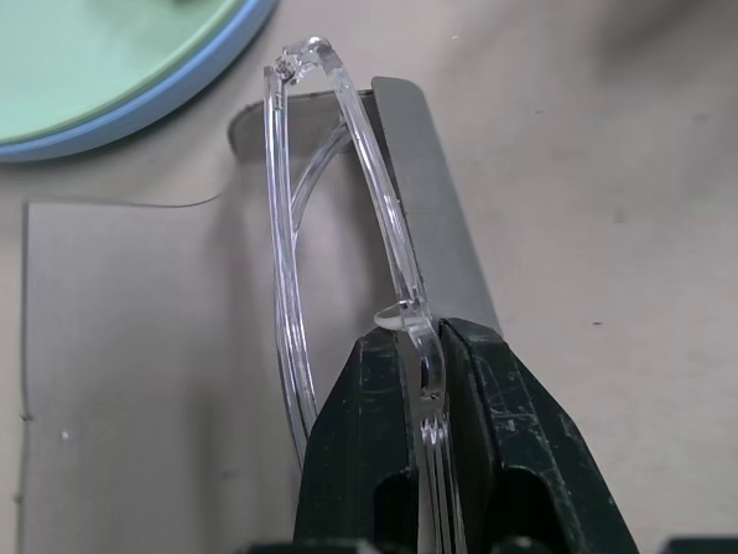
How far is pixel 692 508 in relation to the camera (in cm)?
11.4

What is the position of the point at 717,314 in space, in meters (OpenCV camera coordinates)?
(0.090, 0.010, 0.125)

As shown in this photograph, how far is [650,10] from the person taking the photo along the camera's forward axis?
0.493 feet

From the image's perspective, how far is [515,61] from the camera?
15.2cm

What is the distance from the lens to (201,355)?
5.13 inches

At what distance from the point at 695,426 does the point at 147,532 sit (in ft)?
0.452

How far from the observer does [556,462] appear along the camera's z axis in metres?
0.061

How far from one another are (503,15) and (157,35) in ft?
0.387

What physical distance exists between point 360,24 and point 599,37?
2.99 inches

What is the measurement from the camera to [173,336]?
0.432 ft

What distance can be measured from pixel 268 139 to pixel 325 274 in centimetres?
3.8

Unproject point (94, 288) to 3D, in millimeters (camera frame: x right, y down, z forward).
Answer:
(-76, 3, 135)

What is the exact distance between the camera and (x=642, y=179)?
0.137m

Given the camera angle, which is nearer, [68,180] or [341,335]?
[341,335]

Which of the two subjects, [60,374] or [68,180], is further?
[68,180]

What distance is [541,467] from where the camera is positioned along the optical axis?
0.060m

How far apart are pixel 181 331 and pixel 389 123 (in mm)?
78

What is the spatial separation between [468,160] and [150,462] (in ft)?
0.393

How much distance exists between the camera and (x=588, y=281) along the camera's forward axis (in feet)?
0.431

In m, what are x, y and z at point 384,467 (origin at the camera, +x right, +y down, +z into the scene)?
(0.002, 0.024, 0.060)
